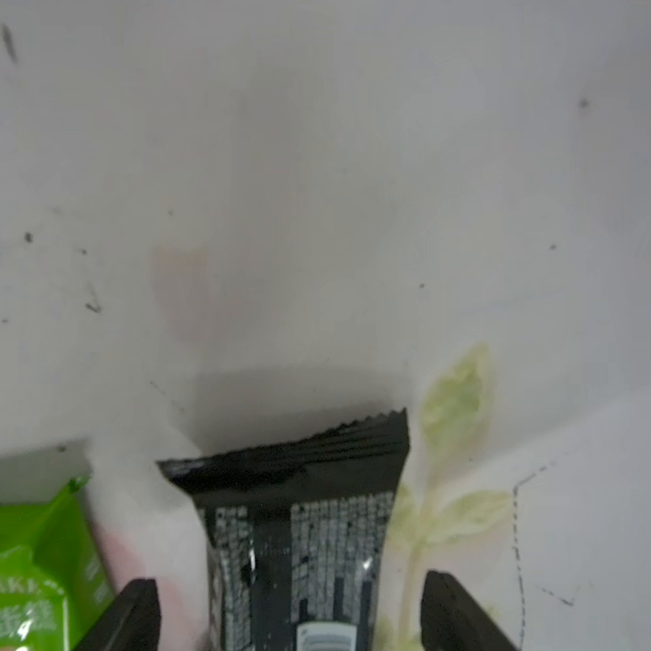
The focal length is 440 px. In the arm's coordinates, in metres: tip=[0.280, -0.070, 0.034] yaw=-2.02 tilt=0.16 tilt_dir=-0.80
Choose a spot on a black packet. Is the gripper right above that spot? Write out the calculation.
Black packet: pixel (297, 543)
Where the gripper would land: (287, 578)
Offset right in the image ≈ 0.002 m
Offset up in the image ≈ 0.009 m
Image right, in the arm's axes = (cos(yaw), sin(yaw)) = (cos(-2.02), sin(-2.02)) = (-0.434, -0.901)
Image up, in the arm's axes = (-sin(yaw), cos(yaw)) = (0.901, -0.434)
Move = offset right · image right + offset up · image up = 0.002 · (-0.434, -0.901) + 0.009 · (0.901, -0.434) = (0.007, -0.006) m
Goal = tip + move = (0.280, -0.070) + (0.007, -0.006) = (0.287, -0.076) m
Length of the move = √(0.007² + (-0.006)²) = 0.009 m
Lined up (within 0.02 m)? 0.009 < 0.02, so yes
